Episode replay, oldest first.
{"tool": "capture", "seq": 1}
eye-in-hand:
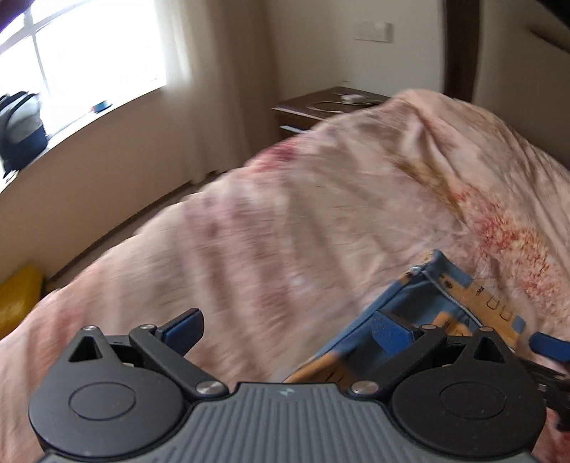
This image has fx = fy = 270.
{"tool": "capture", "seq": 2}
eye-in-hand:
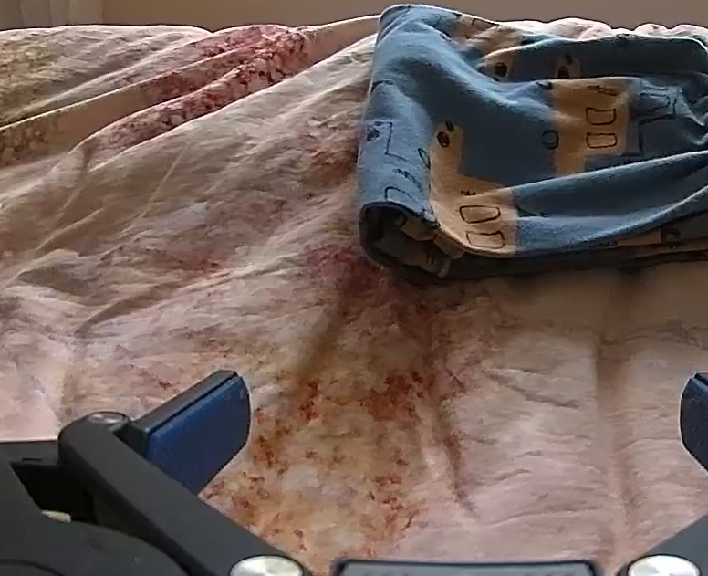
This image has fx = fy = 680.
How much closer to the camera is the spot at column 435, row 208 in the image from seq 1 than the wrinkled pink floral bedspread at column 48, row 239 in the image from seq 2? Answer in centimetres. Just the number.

7.3

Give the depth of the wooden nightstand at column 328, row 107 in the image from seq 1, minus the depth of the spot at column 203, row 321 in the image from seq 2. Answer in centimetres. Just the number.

60.9

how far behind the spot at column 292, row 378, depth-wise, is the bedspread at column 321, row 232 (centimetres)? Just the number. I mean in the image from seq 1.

9.2

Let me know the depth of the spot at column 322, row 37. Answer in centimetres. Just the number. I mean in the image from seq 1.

97.5

